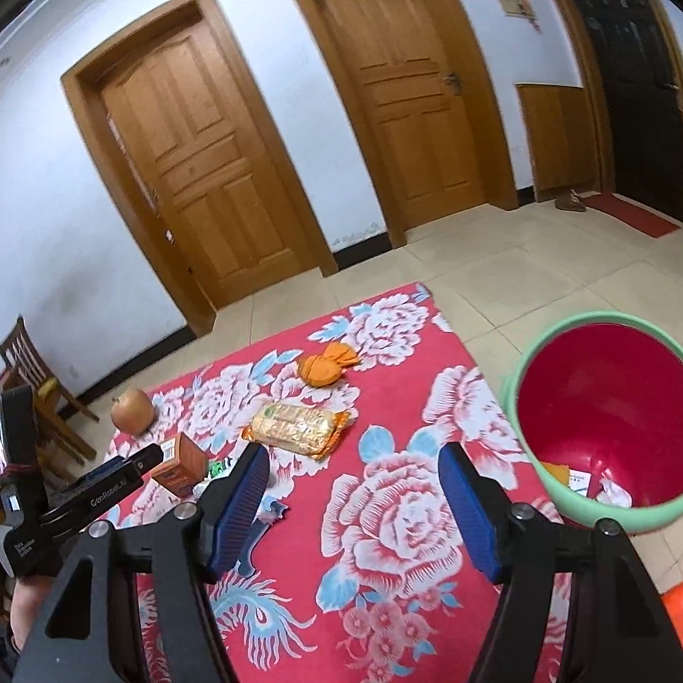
* **the yellow packet camera distance (mm):** 287
* **estimated width of the yellow packet (mm):** 43
